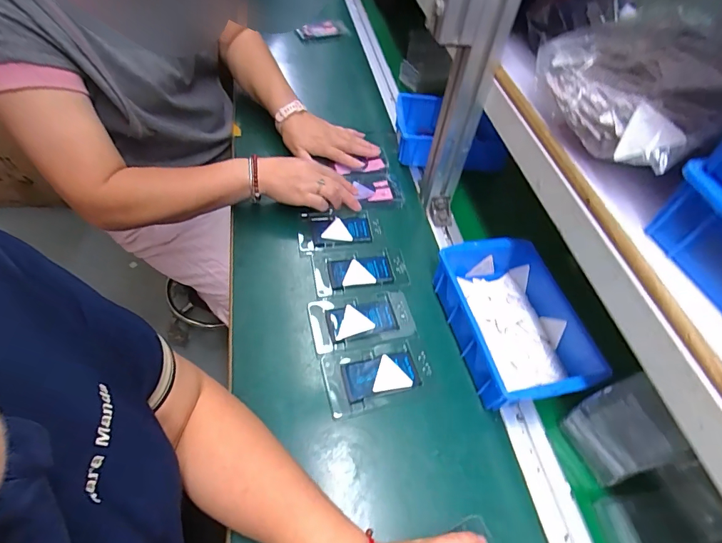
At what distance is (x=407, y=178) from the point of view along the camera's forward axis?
68.8 cm

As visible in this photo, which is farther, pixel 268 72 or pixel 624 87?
pixel 268 72

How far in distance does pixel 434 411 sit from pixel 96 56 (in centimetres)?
59.5

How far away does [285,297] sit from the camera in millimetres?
539

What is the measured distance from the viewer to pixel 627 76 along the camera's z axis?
13.78 inches

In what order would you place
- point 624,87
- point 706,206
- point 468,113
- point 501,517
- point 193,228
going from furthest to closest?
point 193,228 → point 468,113 → point 501,517 → point 624,87 → point 706,206

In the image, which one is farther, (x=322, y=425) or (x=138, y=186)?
(x=138, y=186)

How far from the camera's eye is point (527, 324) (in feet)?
1.662

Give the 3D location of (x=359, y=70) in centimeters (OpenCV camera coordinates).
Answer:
(-0.2, -43.8, 88.0)

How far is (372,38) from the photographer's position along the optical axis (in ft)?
3.249

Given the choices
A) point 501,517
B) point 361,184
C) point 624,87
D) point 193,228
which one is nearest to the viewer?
point 624,87

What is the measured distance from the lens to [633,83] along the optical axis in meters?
0.344

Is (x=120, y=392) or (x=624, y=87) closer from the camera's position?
(x=120, y=392)

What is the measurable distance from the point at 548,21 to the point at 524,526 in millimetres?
558

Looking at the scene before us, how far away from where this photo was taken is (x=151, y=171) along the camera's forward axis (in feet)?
1.838

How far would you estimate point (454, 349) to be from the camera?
1.668 feet

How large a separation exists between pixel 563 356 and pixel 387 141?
0.499 meters

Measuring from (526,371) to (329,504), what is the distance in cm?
27.1

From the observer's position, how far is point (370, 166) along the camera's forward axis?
0.690 m

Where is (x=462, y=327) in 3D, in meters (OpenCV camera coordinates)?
(0.121, 0.067, 0.480)

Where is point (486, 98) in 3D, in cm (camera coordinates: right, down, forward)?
(15.4, -21.1, 49.4)

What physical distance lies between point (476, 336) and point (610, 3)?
0.455 m

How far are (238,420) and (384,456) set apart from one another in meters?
0.156
